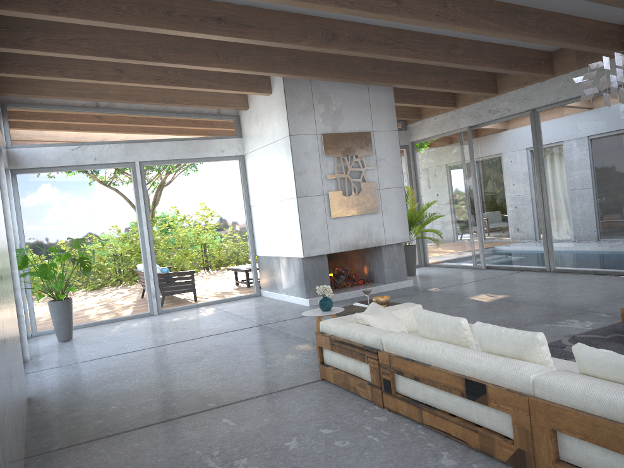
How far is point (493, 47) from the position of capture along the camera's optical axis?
8.17 metres

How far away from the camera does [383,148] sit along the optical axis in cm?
943

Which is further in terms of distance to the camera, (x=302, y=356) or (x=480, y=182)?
(x=480, y=182)

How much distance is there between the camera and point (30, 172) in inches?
353

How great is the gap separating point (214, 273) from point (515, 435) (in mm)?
7968

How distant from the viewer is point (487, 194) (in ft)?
34.5

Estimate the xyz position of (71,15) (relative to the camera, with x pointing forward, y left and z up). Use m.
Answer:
(5.66, 2.43, 2.21)

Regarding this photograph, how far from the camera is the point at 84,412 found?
4.72 meters

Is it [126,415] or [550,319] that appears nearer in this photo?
[126,415]

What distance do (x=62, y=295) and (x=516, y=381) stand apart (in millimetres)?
6831

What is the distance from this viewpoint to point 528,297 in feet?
24.3

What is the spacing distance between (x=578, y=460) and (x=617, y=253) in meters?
6.68

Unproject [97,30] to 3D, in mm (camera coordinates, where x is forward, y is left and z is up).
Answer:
(6879, 2639, 2502)

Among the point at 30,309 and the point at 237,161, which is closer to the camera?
the point at 30,309

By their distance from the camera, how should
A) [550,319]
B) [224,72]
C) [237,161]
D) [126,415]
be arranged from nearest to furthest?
[126,415] → [550,319] → [224,72] → [237,161]

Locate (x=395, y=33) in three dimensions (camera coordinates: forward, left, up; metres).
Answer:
(7.41, -1.10, 2.65)

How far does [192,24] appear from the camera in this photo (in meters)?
6.21

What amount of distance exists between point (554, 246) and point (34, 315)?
28.0 feet

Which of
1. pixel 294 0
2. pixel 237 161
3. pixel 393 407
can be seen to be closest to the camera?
pixel 393 407

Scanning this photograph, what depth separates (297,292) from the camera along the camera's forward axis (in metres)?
9.16

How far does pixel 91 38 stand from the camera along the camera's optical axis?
22.5 feet

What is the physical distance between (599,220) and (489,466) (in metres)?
6.67

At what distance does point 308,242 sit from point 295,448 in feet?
17.8
